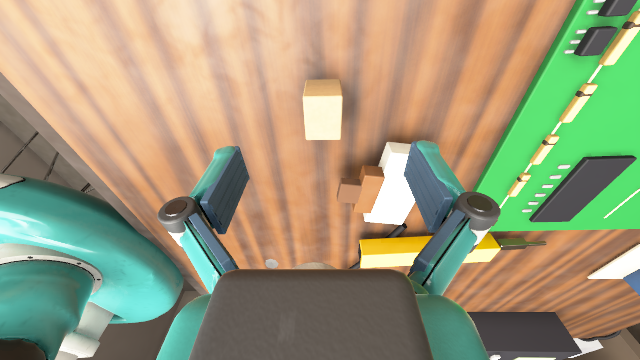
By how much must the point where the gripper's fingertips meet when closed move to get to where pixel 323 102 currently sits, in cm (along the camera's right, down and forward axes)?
(0.0, -6.1, 7.9)

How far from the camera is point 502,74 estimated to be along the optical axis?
0.788 ft

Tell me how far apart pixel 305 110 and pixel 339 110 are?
3.3 centimetres

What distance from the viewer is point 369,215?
0.339 metres

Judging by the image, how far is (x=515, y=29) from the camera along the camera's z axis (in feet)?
0.701

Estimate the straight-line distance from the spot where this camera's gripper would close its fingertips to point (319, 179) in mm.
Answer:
209

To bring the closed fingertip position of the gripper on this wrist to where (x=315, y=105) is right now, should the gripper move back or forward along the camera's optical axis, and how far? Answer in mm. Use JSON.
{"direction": "forward", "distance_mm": 81}

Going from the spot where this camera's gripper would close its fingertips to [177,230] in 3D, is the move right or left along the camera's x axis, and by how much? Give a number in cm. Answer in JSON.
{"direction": "left", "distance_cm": 6.1}

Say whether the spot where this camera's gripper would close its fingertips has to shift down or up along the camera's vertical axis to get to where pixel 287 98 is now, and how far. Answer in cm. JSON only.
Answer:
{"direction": "up", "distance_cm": 8.2}

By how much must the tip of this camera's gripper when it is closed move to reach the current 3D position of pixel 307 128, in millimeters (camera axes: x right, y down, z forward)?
(-16, -41, 98)

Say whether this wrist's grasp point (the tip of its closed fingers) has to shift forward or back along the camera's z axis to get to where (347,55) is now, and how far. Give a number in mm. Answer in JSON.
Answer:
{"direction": "forward", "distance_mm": 95}

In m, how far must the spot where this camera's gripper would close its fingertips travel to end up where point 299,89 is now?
0.151

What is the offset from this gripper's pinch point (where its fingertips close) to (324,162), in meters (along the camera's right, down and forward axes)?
(0.004, -0.013, 0.187)

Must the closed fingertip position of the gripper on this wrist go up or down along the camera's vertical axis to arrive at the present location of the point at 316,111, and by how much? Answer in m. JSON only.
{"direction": "up", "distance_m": 0.055}

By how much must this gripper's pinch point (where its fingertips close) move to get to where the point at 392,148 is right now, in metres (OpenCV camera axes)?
(0.083, -0.026, 0.135)

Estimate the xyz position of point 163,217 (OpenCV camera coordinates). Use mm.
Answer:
(-62, 15, 91)

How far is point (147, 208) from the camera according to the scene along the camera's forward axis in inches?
15.69

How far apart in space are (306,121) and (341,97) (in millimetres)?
42

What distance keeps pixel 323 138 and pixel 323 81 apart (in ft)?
0.198

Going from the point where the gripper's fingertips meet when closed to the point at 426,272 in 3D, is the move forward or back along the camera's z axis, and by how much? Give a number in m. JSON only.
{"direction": "back", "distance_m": 0.061}
